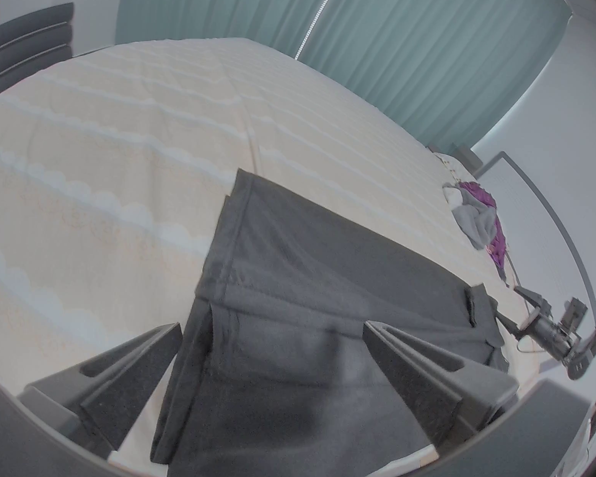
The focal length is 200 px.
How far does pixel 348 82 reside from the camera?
1.220m

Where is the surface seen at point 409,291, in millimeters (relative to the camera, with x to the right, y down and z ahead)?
(128, 60, 210)

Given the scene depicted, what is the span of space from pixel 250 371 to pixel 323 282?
0.267ft

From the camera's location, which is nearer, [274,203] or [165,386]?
[165,386]

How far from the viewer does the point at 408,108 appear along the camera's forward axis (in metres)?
1.323

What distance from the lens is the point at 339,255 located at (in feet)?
0.583

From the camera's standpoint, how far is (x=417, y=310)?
7.91 inches

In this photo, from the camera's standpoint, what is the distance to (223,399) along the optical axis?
0.082 m

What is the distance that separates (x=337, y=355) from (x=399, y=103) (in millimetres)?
1818

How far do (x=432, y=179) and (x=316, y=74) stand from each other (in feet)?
2.267

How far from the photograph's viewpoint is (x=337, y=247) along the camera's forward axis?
0.182m

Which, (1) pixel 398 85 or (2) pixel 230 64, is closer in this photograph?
(2) pixel 230 64

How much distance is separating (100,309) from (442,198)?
0.800 metres

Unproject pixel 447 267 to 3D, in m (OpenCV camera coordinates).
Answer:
(0.277, 0.056, 0.323)

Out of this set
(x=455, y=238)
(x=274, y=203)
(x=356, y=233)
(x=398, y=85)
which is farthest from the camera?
(x=398, y=85)

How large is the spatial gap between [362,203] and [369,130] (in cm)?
40.7

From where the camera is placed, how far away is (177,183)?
14.0 centimetres

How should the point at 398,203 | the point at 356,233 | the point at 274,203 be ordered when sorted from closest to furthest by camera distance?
the point at 274,203 → the point at 356,233 → the point at 398,203

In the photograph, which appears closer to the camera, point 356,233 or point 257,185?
point 257,185

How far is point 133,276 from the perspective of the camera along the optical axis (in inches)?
3.67

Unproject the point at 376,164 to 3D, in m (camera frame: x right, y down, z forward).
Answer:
(0.168, -0.154, 0.392)

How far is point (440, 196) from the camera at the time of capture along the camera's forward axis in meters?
0.575

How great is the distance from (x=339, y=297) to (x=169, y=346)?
120 millimetres
